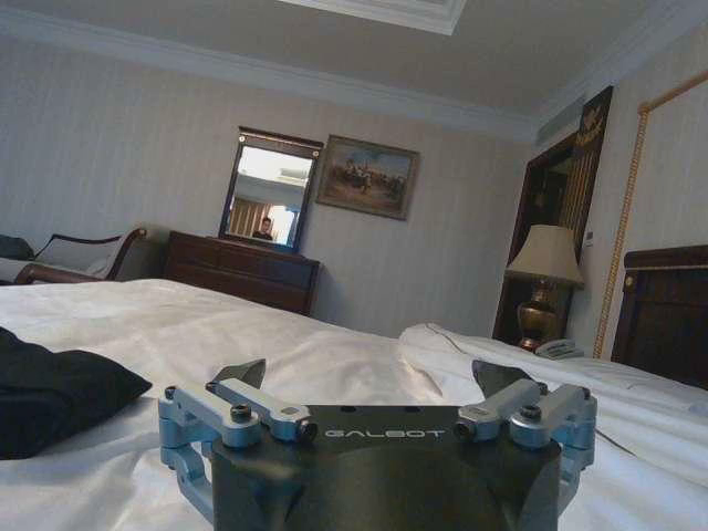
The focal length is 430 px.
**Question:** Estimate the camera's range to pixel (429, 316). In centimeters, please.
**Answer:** 368.3 cm

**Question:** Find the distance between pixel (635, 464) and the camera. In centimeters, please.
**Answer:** 40.1 cm

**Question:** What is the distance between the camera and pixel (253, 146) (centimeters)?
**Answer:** 370.1 cm

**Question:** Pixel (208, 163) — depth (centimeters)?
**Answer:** 372.1 cm

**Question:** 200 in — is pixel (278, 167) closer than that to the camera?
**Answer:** yep

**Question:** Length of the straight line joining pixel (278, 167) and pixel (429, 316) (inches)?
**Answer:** 71.4 in

